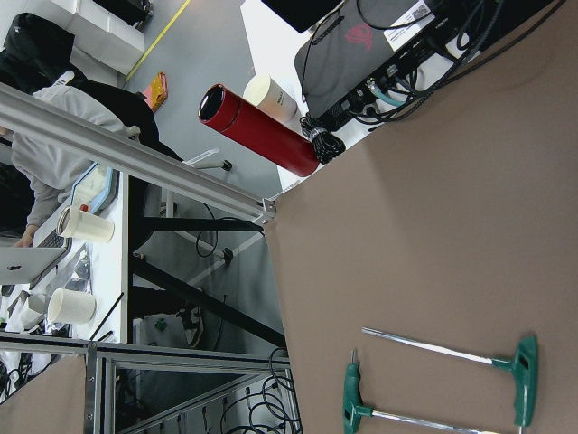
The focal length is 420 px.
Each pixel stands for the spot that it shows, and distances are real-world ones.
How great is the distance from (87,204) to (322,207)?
1061mm

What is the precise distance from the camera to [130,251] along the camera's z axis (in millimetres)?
1204

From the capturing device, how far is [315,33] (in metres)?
0.710

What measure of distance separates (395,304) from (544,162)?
0.721 ft

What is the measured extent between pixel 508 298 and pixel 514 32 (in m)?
0.310

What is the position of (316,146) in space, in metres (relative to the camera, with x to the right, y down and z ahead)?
(0.046, -0.124, 0.710)

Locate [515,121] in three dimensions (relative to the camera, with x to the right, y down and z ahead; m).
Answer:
(0.249, -0.108, 0.462)

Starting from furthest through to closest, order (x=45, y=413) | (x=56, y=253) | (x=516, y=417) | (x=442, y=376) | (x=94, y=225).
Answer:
(x=56, y=253)
(x=94, y=225)
(x=45, y=413)
(x=442, y=376)
(x=516, y=417)

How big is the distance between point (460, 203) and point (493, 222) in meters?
0.044

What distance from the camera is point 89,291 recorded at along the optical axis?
123.2 centimetres

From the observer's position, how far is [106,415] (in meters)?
0.951

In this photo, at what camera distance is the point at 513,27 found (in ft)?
1.658

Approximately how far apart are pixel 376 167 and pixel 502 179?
0.547 feet

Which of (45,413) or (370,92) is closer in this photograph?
(370,92)

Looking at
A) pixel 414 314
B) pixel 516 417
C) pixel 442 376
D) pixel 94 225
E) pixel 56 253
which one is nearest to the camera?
pixel 516 417

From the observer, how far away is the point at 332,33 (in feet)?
2.232

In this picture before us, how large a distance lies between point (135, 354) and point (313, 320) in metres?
0.674

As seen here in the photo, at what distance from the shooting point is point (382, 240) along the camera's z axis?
21.07 inches

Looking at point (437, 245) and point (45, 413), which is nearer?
point (437, 245)

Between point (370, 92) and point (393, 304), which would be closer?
point (393, 304)

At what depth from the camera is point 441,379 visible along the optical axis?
1.428 feet

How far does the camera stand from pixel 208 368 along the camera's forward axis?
4.004 feet

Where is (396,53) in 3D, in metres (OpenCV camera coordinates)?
(0.145, -0.226, 0.572)
